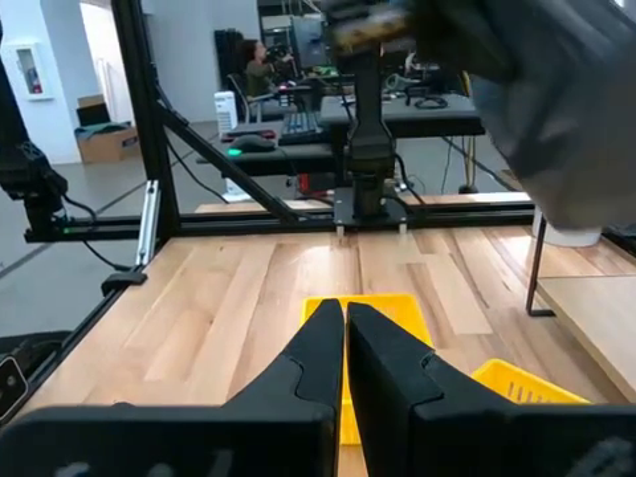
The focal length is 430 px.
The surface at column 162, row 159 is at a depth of 723 millimeters.
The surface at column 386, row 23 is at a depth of 281 millimeters.
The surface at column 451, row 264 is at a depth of 625 millimeters.
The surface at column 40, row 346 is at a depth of 432 millimeters.
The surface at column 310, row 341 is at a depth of 79 millimeters.
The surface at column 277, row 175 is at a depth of 1081 millimeters.
